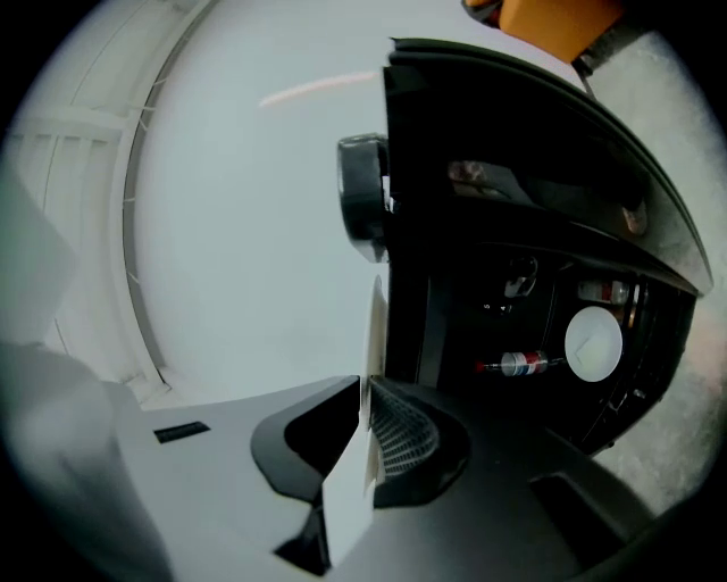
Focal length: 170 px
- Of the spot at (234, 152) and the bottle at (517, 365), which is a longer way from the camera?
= spot at (234, 152)
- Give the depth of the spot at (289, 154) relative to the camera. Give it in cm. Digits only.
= 39.2
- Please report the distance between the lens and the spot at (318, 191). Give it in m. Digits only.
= 0.410
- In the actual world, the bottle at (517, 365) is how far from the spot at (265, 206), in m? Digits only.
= 0.803
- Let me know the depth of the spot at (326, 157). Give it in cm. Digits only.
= 38.4
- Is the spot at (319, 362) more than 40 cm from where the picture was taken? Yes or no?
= yes
